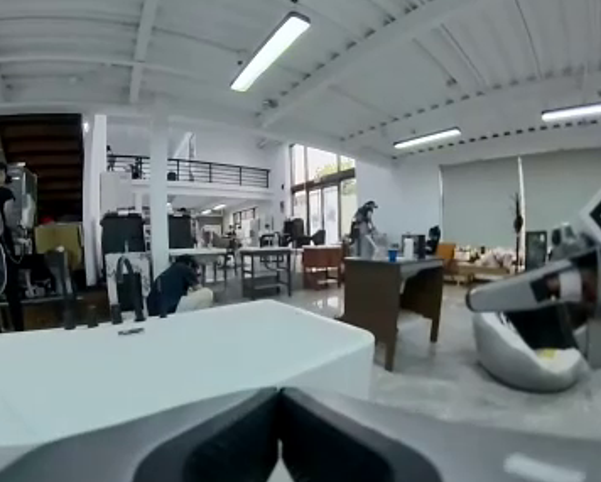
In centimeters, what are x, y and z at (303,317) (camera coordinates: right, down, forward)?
(1.4, 32.5, 106.1)

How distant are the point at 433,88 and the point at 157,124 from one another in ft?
11.782

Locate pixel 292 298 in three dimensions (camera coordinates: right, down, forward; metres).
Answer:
(-0.104, 0.838, 3.653)

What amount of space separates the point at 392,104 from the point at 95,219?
4.497 m

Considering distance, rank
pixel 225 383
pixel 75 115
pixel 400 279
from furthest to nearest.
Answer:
pixel 75 115 → pixel 400 279 → pixel 225 383

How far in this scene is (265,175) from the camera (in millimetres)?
5666

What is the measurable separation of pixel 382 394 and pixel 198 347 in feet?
3.639

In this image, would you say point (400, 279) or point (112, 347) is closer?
point (112, 347)

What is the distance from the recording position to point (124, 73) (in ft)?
7.322

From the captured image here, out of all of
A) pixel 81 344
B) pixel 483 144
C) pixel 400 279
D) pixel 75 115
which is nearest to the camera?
pixel 81 344

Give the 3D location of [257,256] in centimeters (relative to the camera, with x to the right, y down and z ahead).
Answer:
(-62.8, 22.1, 369.3)

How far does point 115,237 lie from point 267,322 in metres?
2.815

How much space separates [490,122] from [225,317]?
16.079 feet

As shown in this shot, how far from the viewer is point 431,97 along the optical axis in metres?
3.197

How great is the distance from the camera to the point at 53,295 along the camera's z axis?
2.082m

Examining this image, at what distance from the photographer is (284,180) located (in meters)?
5.112

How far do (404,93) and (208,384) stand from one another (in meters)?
3.906

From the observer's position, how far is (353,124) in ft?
13.802

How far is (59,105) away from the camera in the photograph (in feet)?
6.790

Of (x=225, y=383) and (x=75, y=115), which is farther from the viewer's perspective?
(x=75, y=115)

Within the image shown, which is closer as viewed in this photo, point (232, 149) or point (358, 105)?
point (358, 105)

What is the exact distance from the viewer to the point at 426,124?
12.974 ft

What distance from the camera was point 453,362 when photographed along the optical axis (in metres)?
1.617
